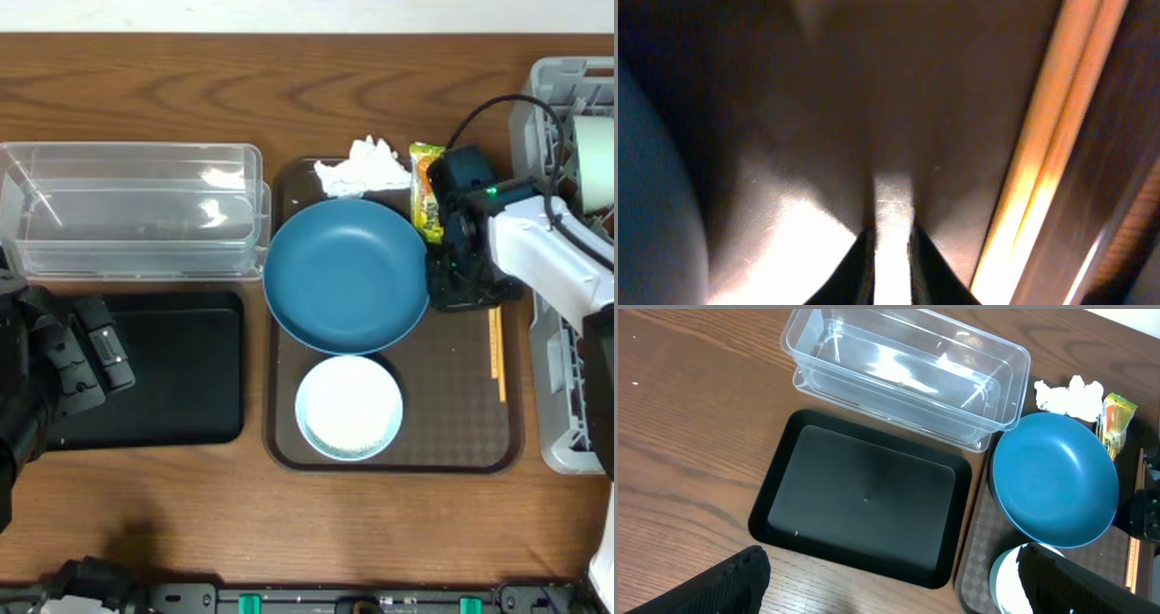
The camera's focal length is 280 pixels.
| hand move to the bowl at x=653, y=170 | Left 2in, then up 2in, then back 1in. |
